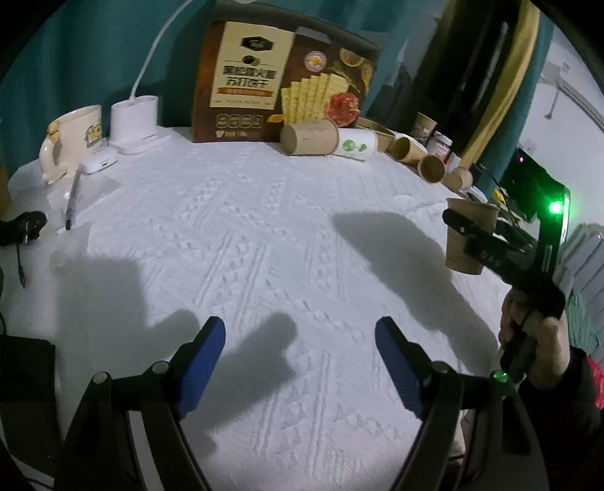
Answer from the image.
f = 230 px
Prompt: At which pixel can you see the white textured desk cover, and how far away, in centimetres?
Response: <264, 242>, 21.8 cm

Prompt: How far does the surface at <157, 410> lie from the point of view of this shot? Measure in centimetres.
Response: ~4.9 cm

Prompt: From the camera's point of view, is the surface at <166, 206> more than 50 cm away? Return a boolean.
Response: false

